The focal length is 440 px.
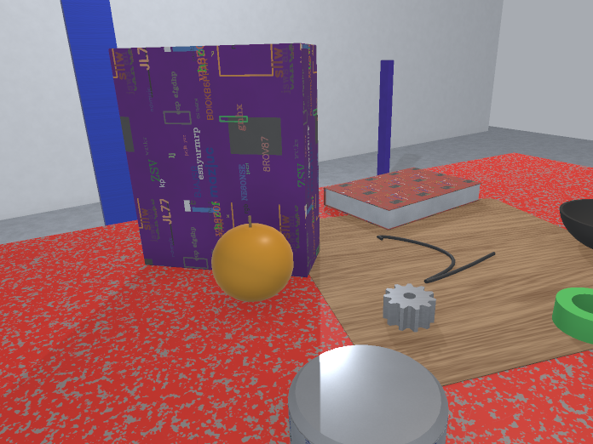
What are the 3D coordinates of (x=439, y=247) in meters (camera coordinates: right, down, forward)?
(0.157, 0.029, 0.475)

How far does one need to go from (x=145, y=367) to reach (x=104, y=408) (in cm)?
4.0

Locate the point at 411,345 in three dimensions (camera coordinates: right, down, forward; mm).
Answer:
(86, 92, 323)

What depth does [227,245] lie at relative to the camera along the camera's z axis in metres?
0.367

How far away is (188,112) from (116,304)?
0.604 ft

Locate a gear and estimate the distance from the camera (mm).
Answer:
(409, 307), 337 mm

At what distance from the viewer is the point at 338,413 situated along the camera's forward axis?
0.219m

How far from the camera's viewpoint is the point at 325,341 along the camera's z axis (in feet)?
1.094

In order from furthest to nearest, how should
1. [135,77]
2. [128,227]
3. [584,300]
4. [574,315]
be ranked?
[128,227]
[135,77]
[584,300]
[574,315]

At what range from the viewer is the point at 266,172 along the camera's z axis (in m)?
0.401

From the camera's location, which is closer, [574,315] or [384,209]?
[574,315]

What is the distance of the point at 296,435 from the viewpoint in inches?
8.72

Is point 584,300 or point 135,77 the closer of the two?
point 584,300

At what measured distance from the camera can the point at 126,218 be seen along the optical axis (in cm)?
190.4

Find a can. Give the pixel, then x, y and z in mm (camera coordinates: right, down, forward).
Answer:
(367, 414), at (36, 96, 217)

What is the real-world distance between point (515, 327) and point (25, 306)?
0.418 meters

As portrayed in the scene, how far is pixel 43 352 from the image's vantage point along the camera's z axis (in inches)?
13.24

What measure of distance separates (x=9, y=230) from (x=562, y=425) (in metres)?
2.865

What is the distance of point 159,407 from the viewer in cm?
27.7
